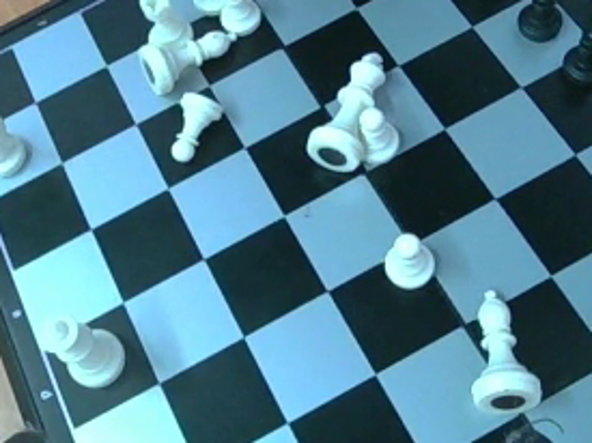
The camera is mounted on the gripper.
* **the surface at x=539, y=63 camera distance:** 0.30 m.
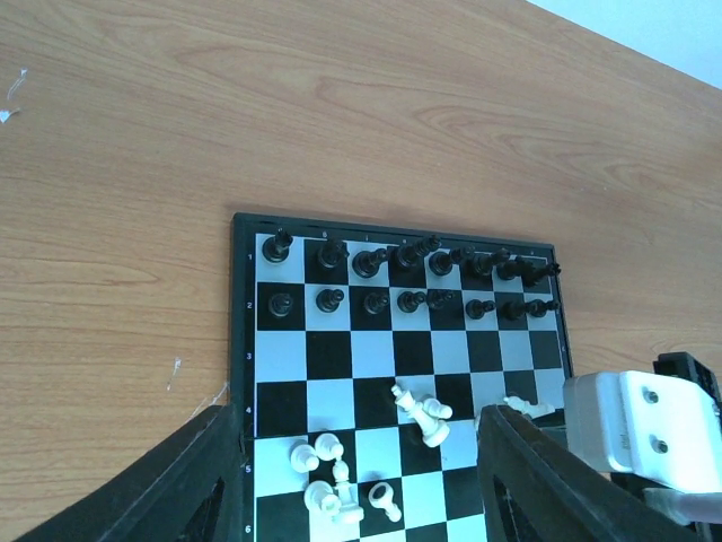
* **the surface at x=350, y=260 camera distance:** 0.31 m.
